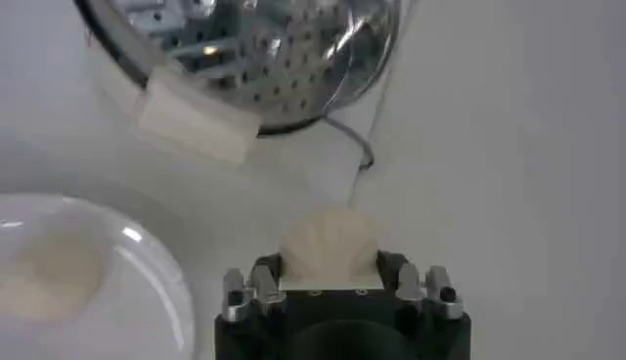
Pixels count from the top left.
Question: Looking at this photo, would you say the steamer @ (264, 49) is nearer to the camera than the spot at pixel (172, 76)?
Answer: no

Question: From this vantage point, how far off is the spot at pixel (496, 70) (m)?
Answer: approximately 0.670 m

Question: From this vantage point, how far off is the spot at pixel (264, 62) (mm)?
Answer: approximately 325 mm

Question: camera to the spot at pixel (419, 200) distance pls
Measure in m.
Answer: approximately 0.604 m

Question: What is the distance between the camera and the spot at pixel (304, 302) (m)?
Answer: approximately 0.131 m

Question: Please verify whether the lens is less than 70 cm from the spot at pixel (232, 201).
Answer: yes

